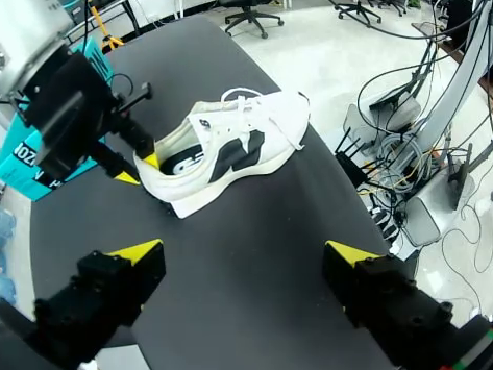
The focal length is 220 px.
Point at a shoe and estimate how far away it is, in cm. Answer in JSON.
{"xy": [229, 141], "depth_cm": 28.2}
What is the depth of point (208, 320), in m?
0.245
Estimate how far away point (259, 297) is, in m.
0.256
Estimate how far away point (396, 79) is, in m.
1.470
